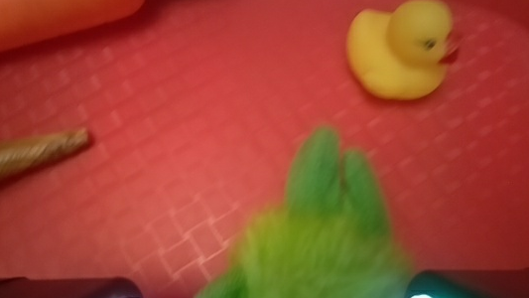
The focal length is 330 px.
If the yellow rubber duck is struck on the side facing away from the green plush turtle, which way does it get knocked from the camera's view, right or left? left
In the camera's view, which way would the green plush turtle need to slide to line up with the yellow rubber duck: right or left? right
Counting pixel rows from the top of the image, which of the yellow rubber duck or the green plush turtle has the higher row index? the green plush turtle
